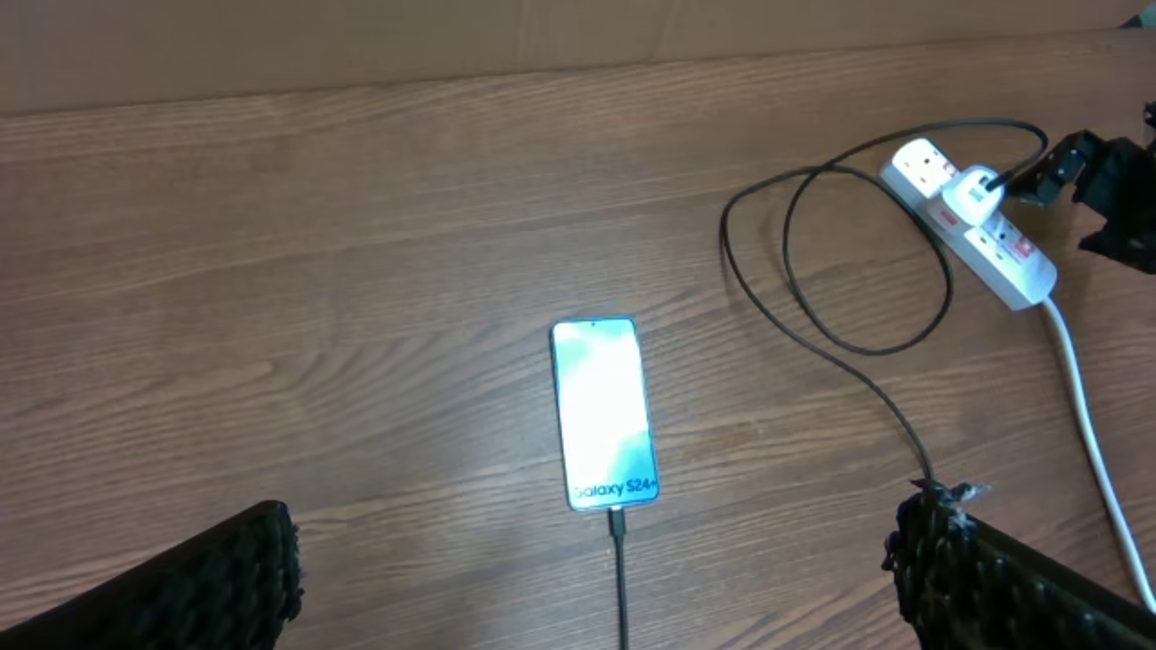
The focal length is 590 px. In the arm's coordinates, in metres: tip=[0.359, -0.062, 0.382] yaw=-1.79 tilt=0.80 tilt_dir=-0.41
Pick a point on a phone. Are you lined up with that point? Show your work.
Phone: pixel (600, 387)
Where the gripper would land if lowered straight down: (484, 524)
Offset right in the image: about 0.091 m
Offset up in the image: about 0.111 m
Image right, in the arm's axes = (cos(yaw), sin(yaw)) = (cos(-1.79), sin(-1.79)) = (-0.217, -0.976)
Image up, in the arm's axes = (-sin(yaw), cos(yaw)) = (0.976, -0.217)
Move = offset right * image right + offset up * image up = 0.091 * (-0.217, -0.976) + 0.111 * (0.976, -0.217) = (0.089, -0.113) m
Goal = tip + move = (0.359, -0.062) + (0.089, -0.113) = (0.448, -0.175) m
Length of the move = sqrt(0.089^2 + (-0.113)^2) = 0.144 m
Lined up (within 0.02 m)? 0.144 >= 0.02, so no
